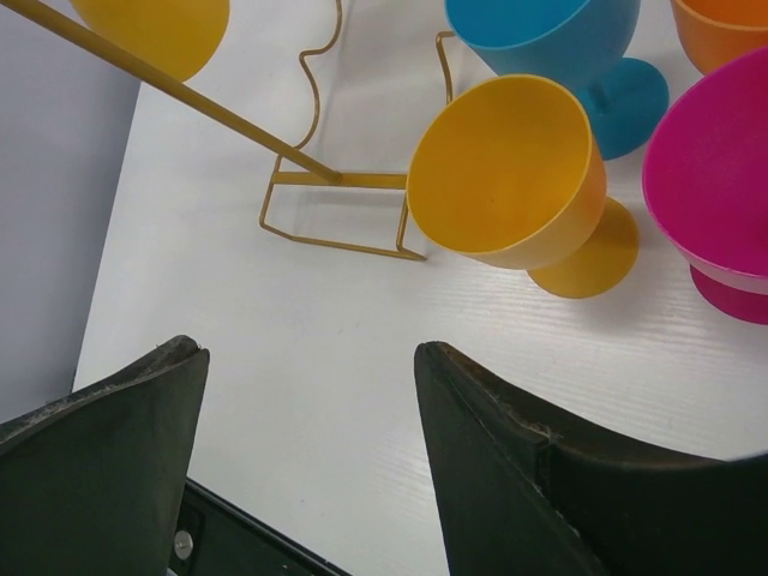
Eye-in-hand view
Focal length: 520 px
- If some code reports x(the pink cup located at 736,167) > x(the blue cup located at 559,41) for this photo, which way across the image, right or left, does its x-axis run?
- right
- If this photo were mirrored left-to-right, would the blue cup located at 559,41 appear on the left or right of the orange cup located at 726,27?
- right
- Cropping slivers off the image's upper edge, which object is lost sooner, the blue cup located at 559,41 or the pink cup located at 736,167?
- the blue cup
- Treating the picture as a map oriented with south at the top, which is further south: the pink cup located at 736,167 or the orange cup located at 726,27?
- the orange cup
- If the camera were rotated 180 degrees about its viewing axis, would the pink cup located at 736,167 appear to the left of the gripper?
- yes
